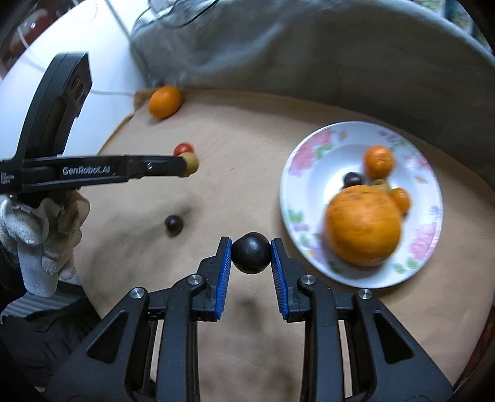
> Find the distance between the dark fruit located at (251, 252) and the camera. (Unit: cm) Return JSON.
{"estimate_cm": 10.8}
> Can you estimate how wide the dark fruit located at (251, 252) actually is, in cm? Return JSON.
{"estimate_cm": 2.5}
